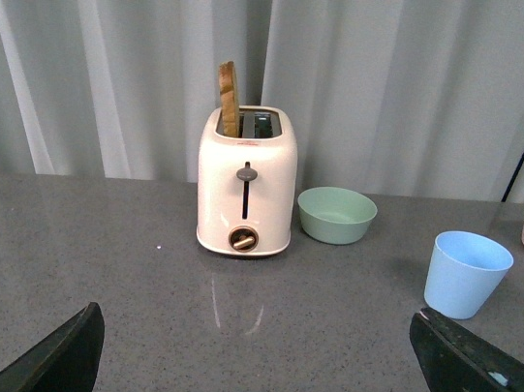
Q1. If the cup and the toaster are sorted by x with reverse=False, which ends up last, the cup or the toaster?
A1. the cup

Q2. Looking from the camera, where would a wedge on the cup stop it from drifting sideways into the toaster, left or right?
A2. left

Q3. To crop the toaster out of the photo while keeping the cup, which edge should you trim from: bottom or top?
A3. top

